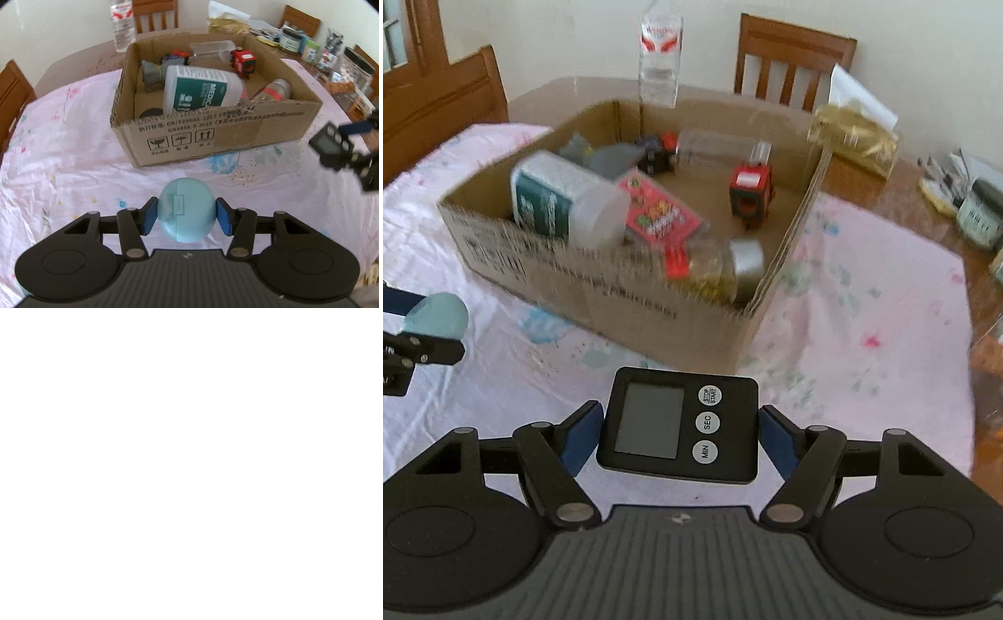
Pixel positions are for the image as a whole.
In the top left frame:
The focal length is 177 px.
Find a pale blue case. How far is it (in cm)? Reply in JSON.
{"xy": [187, 210], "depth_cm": 13.0}
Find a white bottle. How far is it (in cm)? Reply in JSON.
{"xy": [201, 87], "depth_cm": 17.3}
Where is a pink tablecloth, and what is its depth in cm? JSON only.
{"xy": [71, 147], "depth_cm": 22.6}
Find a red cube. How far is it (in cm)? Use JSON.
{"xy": [244, 61], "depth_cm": 25.3}
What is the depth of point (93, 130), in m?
0.244
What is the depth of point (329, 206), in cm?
17.5
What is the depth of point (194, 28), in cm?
51.4
